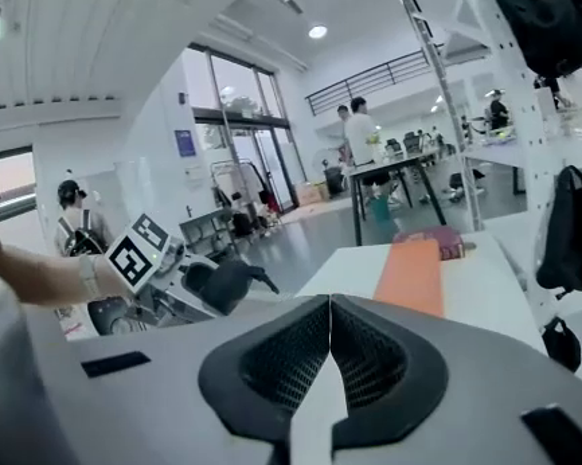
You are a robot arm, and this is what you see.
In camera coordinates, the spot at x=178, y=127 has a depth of 2798 millimeters.
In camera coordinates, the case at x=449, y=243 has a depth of 461 millimeters.
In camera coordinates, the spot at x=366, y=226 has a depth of 2362 millimeters.
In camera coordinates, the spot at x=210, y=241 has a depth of 3120 millimeters.
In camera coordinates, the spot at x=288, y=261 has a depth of 2317 millimeters.
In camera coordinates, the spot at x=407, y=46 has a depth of 3203 millimeters.
